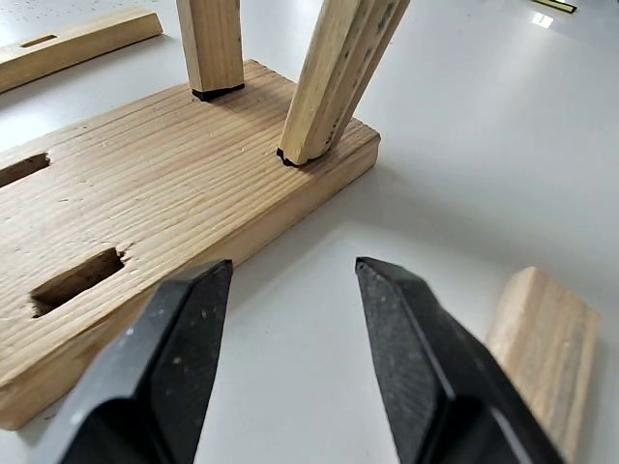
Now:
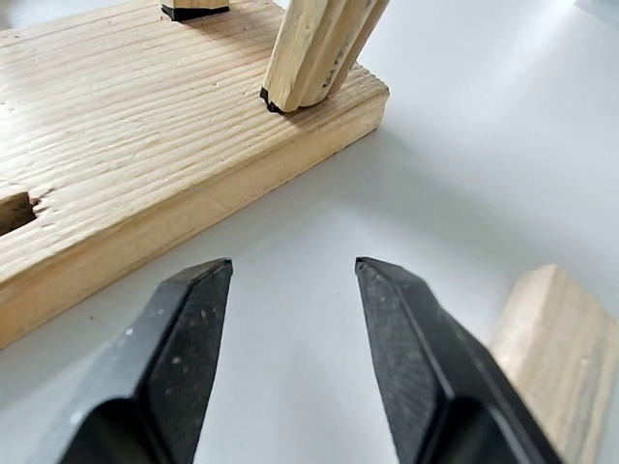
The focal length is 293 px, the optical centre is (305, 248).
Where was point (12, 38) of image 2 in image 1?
[81, 129]
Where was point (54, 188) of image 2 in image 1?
[134, 242]
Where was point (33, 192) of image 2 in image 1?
[119, 247]
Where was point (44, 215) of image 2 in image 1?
[129, 263]
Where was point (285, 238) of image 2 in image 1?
[307, 262]
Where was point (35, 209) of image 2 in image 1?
[122, 259]
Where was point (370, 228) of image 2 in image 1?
[376, 248]
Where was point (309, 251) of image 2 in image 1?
[327, 272]
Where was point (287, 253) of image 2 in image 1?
[309, 275]
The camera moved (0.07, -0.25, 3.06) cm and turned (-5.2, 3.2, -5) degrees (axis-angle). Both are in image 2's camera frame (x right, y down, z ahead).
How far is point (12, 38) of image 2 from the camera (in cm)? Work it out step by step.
Same point in image 1: (81, 129)
Lens distortion: too large to triangulate
Estimated depth ≈ 13.6 cm
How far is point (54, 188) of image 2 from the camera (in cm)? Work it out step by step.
Same point in image 1: (134, 242)
Lens distortion: small
Without the rotation = (134, 242) rotated by (5.2, -3.2, 5) degrees = (112, 198)
Parallax in x = 112 - 54 = 58 px
Pixels from centre = 112 - 305 = -193 px
Depth = (focal length × move right - pixels from centre × move ahead) / parallax = (293 × 0.07 - (-193) × 3.06) / 58 = (20.51 - (-590.58)) / 58 = 611.09 / 58 = 10.5 cm
